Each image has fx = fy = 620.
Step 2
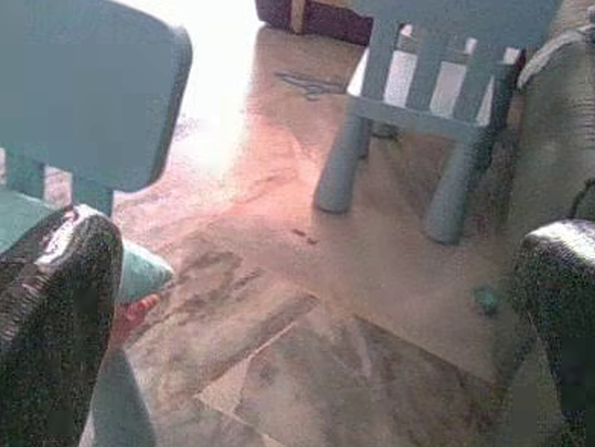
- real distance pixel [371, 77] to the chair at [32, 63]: 29 in.
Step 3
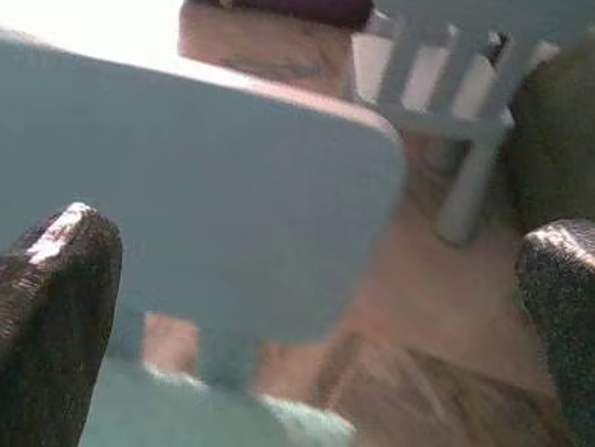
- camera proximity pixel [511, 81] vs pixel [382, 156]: Pixel [382, 156].
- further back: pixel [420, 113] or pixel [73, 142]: Pixel [420, 113].
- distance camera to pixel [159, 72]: 15 in.
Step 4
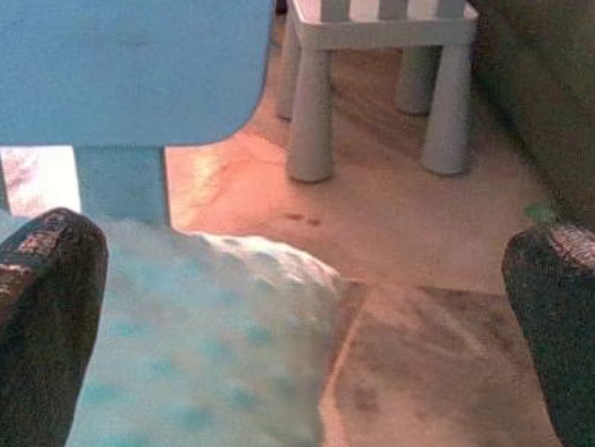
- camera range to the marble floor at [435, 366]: 31 in.
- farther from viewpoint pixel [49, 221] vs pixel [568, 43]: Pixel [568, 43].
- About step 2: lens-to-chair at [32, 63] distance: 24 in.
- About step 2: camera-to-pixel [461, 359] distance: 45 in.
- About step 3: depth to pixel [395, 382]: 41 in.
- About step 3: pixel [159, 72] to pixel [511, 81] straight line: 33 in.
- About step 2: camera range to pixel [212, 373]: 41 in.
